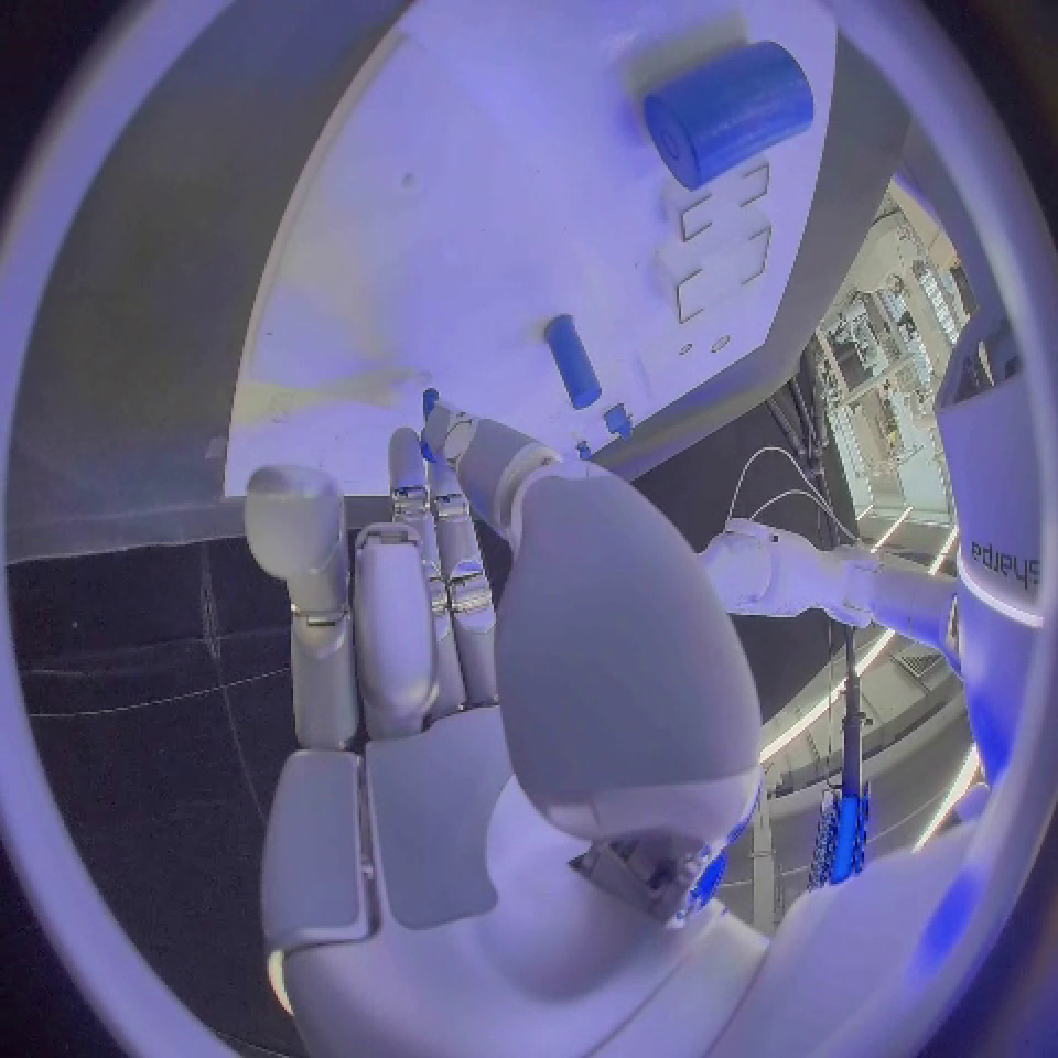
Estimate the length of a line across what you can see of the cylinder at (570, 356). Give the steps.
True span: about 4.3 cm
Opposite edges: (555, 317), (589, 403)
Apparent span = sqrt((589 - 555)^2 + (403 - 317)^2) = 92 px
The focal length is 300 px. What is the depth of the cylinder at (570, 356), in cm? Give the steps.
Distance = focal length * true span / apparent span = 300 * 4.3 / 92 = 14.0 cm
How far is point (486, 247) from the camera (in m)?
0.100
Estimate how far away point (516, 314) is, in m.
0.140
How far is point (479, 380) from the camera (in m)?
0.178
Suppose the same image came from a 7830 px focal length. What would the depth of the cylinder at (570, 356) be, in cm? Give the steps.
Distance = focal length * true span / apparent span = 7830 * 4.3 / 92 = 366.0 cm
